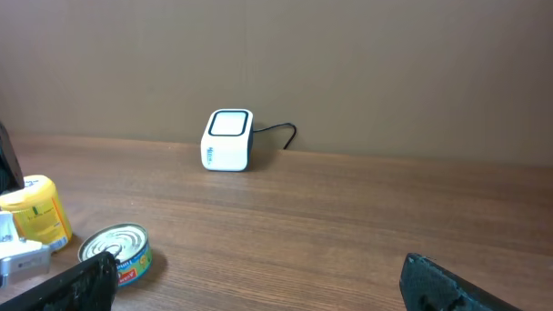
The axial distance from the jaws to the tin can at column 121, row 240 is 200 millimetres.
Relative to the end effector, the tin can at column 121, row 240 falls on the left.
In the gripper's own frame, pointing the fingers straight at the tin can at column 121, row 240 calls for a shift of 163 millimetres to the left and 160 millimetres down.
